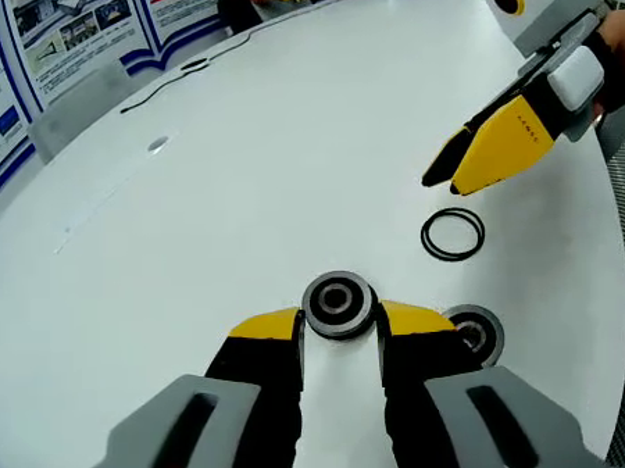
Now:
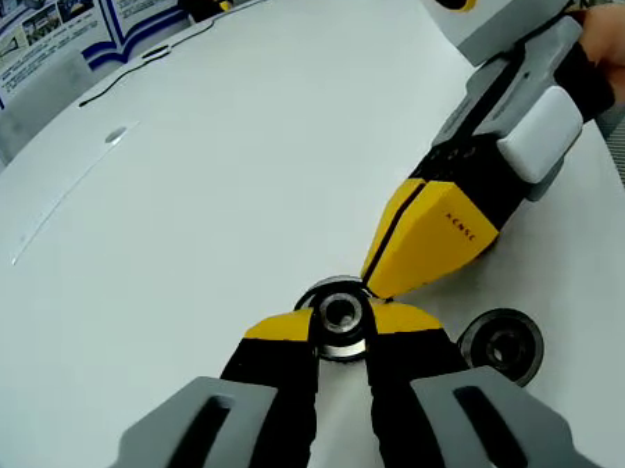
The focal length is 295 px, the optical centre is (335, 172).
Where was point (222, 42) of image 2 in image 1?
[259, 57]
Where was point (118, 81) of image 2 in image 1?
[159, 90]
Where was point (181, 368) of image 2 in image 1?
[208, 337]
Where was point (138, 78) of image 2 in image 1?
[178, 88]
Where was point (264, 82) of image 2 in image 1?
[296, 99]
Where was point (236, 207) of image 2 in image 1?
[266, 210]
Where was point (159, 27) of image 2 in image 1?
[196, 35]
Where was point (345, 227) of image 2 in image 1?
[354, 229]
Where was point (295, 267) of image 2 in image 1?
[310, 260]
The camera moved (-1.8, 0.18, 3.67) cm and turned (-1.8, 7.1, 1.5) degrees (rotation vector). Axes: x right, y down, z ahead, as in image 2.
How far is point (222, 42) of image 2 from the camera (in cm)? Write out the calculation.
Match in image 1: (259, 57)
Lens distortion: too large to triangulate
Depth by eye ≈ 60.7 cm
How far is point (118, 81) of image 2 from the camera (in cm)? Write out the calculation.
Match in image 1: (159, 90)
Lens distortion: too large to triangulate
Depth by eye ≈ 60.5 cm
